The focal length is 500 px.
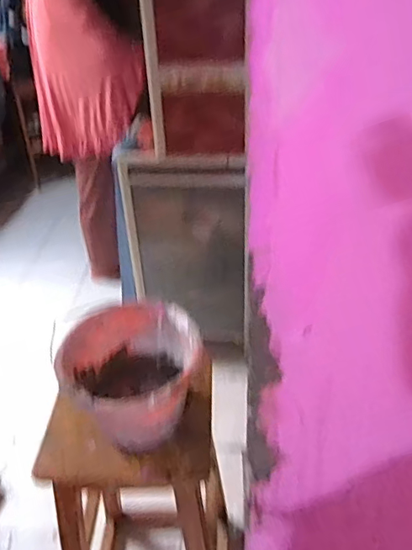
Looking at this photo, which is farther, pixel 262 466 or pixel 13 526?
pixel 13 526

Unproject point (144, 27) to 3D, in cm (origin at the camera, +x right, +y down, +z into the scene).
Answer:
(-16.6, -66.3, 128.4)

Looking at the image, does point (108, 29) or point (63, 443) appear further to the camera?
point (108, 29)

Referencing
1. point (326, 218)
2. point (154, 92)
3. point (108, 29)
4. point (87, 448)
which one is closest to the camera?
point (326, 218)

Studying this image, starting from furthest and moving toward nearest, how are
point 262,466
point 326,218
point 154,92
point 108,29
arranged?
point 108,29 → point 154,92 → point 262,466 → point 326,218

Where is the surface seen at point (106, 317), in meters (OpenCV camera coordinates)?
(-0.188, 0.076, 0.938)

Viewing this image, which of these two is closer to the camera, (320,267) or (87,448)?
(320,267)

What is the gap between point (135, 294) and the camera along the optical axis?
1878mm

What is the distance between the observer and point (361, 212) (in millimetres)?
485

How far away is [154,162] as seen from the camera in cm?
152.0

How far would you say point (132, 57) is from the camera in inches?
68.44

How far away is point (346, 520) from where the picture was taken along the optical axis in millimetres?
769

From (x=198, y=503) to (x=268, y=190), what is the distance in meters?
0.670

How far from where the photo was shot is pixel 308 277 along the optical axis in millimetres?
521

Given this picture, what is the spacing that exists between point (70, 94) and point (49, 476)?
144.3 cm

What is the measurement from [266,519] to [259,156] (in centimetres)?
58.9

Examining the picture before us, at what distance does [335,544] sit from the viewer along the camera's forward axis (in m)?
0.801

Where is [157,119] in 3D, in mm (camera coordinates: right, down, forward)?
(-145, -465, 1451)

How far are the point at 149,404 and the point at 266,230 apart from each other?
40.6 cm

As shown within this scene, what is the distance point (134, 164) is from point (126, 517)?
1050 millimetres

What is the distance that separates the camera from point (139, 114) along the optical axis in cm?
182.7

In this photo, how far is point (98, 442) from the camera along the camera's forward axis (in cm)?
92.1

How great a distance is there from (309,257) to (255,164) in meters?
0.126
